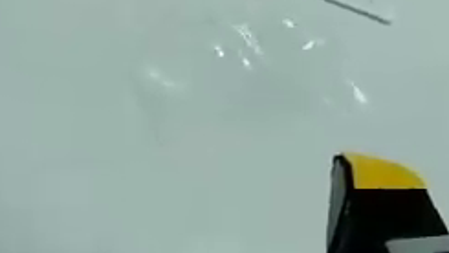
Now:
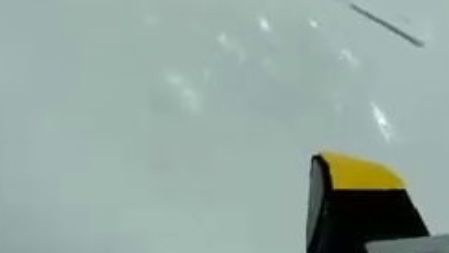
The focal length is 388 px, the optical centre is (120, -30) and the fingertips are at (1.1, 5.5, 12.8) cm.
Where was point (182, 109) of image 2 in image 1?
[169, 109]
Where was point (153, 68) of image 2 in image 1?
[136, 74]
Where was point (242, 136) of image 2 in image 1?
[231, 128]
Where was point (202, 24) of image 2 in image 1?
[178, 31]
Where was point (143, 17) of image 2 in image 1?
[122, 29]
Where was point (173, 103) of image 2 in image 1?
[159, 104]
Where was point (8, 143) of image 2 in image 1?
[3, 149]
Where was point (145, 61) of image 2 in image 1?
[128, 68]
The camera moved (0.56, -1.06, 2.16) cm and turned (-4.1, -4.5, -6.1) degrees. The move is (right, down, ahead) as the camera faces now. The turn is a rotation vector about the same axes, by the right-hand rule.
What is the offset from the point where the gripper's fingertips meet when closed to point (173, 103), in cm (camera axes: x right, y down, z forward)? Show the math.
Match in image 1: (159, 104)
Lens distortion: small
Without the rotation = (159, 104) rotated by (4.1, 4.5, 6.1) degrees = (176, 80)
Disparity in y = 80 - 103 = -23 px
Pixels from centre = 80 - (-30) = 110 px
Depth = (focal length * move down - pixels from centre * move ahead) / disparity = (388 * (-1.06) - 110 * 2.16) / (-23) = (-411.28 - 237.6) / (-23) = -648.88 / (-23) = 28.2 cm
Right of the camera: about 4.0 cm
Down from the camera: about 10.2 cm
Offset = (right, down, depth) - fingertips = (4.0, 10.2, 28.2) - (1.1, 5.5, 12.8) = (2.9, 4.7, 15.4) cm
If I closed now, would that point be between the fingertips? no
